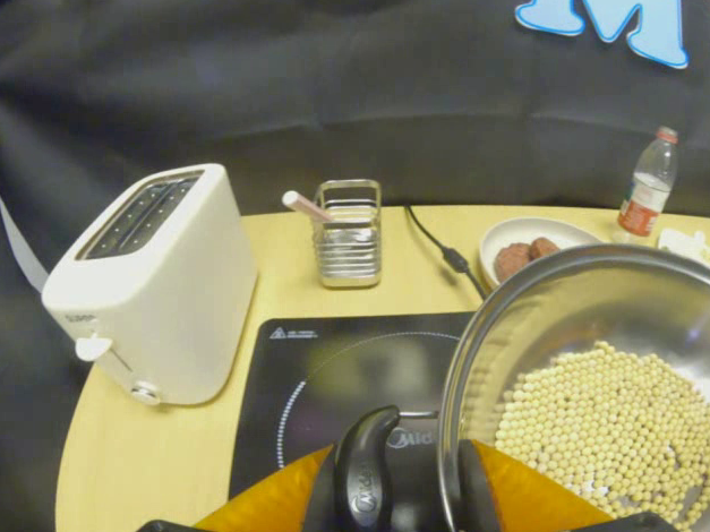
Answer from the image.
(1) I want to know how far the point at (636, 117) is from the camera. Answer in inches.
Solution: 16.9 in
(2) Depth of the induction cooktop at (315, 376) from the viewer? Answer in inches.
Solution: 11.4 in
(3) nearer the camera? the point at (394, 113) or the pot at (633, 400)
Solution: The pot at (633, 400)
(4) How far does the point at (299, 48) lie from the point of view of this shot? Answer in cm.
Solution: 40.5 cm
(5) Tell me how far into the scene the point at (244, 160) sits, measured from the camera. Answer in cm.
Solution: 52.3 cm
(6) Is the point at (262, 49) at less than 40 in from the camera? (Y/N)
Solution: Y
